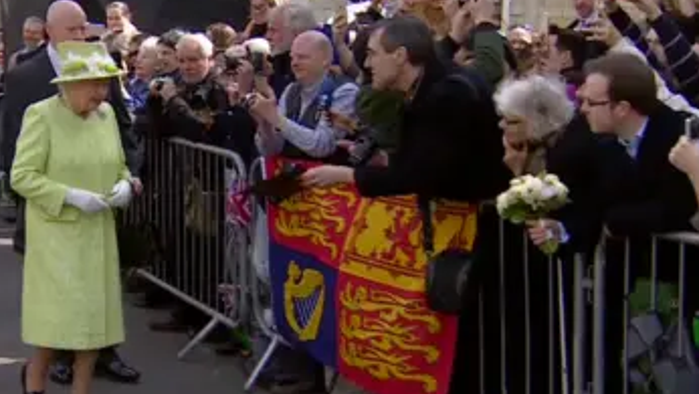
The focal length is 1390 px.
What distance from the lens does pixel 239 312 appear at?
25.7 feet

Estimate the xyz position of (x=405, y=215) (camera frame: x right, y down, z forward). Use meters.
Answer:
(0.24, 0.08, 6.07)

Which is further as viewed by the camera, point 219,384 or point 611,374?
point 219,384

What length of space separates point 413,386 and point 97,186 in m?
1.74

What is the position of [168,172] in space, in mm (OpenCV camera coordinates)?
(-1154, -156, 8850)

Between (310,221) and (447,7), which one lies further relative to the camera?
(447,7)

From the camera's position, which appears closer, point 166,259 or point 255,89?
point 255,89

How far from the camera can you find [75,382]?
21.5 feet

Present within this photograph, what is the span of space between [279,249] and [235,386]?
811 mm

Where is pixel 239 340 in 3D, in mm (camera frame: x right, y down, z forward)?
(-638, 832, 8041)

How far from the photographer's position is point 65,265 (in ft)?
20.8

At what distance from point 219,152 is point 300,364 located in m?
1.39

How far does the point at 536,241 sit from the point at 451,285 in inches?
22.9

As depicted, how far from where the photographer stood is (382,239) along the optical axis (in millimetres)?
6211

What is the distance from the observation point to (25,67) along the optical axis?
765cm

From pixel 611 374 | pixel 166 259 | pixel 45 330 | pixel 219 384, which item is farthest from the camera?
pixel 166 259

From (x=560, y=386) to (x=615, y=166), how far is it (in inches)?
38.9

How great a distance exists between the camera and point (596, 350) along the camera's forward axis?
5.28 m

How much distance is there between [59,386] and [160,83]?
7.34 ft

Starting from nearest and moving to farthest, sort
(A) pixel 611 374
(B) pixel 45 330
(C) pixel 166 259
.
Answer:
(A) pixel 611 374, (B) pixel 45 330, (C) pixel 166 259

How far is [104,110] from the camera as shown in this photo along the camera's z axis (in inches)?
263

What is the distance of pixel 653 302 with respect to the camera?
5.03 m

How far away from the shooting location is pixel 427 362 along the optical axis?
6.03 m
